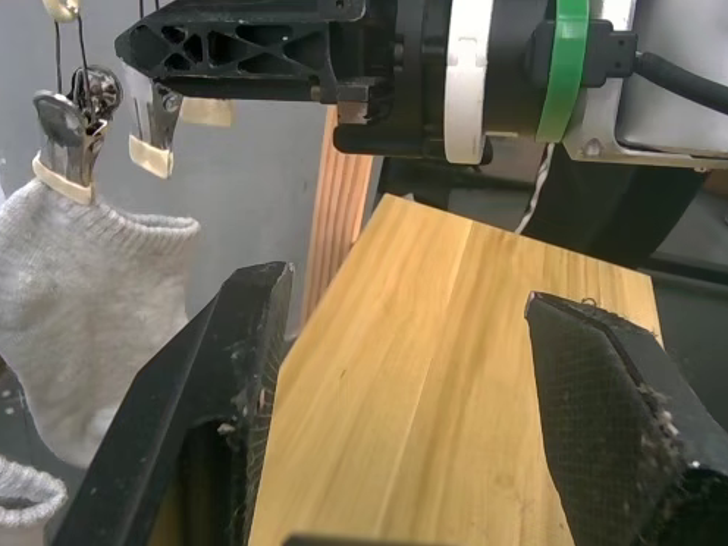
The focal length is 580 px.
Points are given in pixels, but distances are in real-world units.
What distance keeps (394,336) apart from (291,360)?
0.09 meters

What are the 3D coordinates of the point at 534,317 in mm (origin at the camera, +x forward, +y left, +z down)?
(102, -30, 8)

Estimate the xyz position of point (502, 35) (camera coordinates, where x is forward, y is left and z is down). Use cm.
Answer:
(14.8, -3.6, -6.2)

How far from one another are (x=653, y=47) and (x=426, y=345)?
1.150ft

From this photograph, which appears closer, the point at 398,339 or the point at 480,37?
the point at 480,37

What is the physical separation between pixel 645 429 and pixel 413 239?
54.4 centimetres

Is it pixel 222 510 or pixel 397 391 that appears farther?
pixel 397 391

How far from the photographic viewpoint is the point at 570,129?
16.3cm

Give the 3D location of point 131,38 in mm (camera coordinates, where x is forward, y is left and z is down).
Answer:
(158, 65, -65)

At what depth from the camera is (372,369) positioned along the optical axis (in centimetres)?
45.5

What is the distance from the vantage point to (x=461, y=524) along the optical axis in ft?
1.15

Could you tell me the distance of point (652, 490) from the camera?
0.06 meters

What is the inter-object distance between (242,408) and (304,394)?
37.6cm

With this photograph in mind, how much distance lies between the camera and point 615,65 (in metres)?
0.14

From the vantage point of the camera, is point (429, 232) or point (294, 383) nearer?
point (294, 383)

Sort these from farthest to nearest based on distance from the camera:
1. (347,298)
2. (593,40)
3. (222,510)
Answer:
(347,298), (593,40), (222,510)

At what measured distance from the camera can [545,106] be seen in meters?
0.15

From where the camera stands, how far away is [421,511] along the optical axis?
0.36 meters

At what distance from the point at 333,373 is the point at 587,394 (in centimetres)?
38.0

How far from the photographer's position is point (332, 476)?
0.38m

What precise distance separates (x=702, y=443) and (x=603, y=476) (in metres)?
0.01

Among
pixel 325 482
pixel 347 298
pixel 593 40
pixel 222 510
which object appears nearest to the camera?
pixel 222 510

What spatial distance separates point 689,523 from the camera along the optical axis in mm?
61
